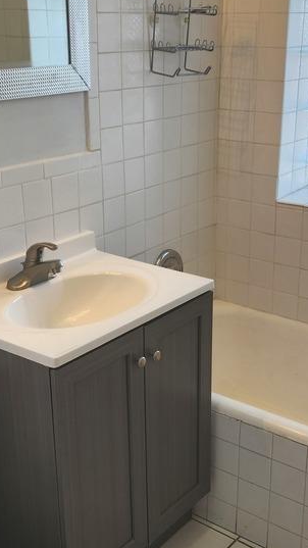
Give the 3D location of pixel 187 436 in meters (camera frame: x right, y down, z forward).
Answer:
(0.09, 0.46, 2.04)

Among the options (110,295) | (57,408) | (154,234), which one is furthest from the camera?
(154,234)

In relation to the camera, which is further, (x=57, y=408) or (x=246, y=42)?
(x=246, y=42)

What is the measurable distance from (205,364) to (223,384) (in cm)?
61

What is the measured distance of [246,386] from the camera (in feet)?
8.61

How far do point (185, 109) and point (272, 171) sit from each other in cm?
41

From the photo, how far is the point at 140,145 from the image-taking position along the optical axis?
239 cm

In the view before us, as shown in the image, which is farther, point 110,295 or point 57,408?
point 110,295

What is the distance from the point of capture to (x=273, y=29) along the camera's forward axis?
8.41ft

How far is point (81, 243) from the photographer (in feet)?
7.16

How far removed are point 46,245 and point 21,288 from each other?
0.46 feet

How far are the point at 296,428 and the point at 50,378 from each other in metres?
0.80

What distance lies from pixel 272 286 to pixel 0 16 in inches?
59.3

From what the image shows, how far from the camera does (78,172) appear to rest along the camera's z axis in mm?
2147

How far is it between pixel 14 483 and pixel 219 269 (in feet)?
4.93

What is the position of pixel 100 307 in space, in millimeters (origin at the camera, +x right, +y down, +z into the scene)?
(-152, 96, 2035)

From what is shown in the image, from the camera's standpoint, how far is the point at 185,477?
2.08 m

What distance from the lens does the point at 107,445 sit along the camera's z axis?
1733 mm

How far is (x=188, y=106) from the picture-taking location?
2600 millimetres

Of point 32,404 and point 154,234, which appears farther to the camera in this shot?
point 154,234

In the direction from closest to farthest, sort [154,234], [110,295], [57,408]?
[57,408] → [110,295] → [154,234]

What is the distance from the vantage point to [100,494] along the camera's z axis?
5.75 feet

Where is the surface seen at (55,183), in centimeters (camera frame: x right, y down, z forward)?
(-28, -26, 207)
